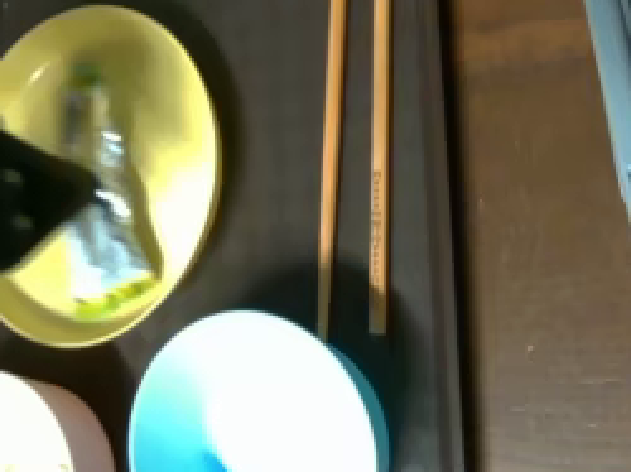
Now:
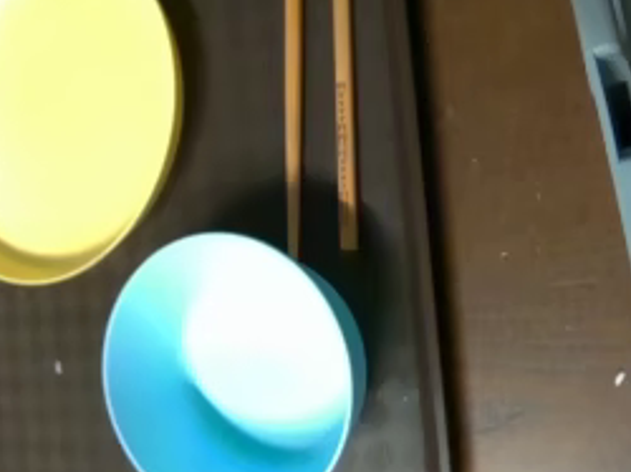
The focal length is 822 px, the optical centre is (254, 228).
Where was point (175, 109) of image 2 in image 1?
[213, 184]
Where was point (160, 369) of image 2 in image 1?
[184, 442]
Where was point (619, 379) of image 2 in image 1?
out of view
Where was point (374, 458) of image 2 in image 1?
out of view
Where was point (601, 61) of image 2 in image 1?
out of view
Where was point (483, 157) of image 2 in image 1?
[513, 251]
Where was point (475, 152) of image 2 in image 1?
[505, 246]
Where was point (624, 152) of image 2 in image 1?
out of view
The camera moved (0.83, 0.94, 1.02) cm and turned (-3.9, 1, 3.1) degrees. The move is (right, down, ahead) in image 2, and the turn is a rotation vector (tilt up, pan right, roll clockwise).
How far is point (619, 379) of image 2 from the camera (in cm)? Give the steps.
In image 1: out of view, so can't triangulate
Depth by eye ≈ 30.6 cm
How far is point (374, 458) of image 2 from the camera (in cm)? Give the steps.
In image 1: out of view, so can't triangulate
Depth by eye ≈ 35.1 cm
